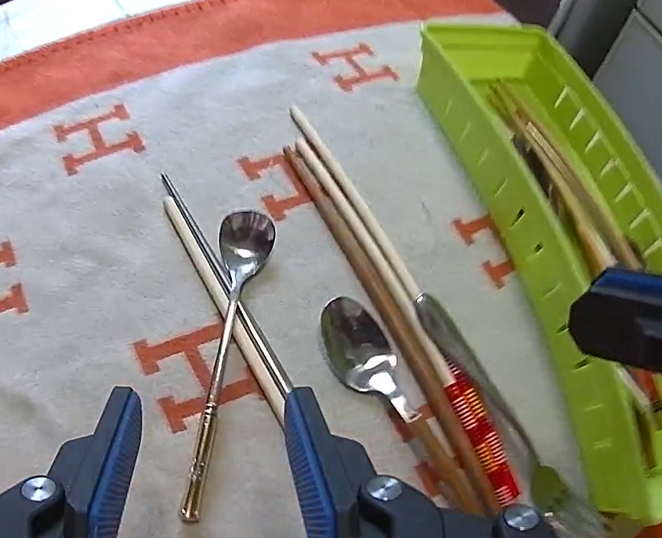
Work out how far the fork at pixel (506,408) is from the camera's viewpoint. 21.0 centimetres from the camera.
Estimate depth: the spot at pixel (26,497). Looks like 6.3 centimetres.
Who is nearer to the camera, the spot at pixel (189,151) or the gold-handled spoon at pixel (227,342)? The gold-handled spoon at pixel (227,342) is closest.
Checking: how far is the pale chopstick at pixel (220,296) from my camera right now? The pale chopstick at pixel (220,296) sits about 21.0 centimetres away.
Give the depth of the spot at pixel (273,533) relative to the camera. Looks like 17.0 centimetres.
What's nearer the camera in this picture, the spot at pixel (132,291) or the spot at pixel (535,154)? The nearer one is the spot at pixel (132,291).
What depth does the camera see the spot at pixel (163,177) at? It's 23.2 centimetres away.
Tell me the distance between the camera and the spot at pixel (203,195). Its depth is about 23.3 centimetres.
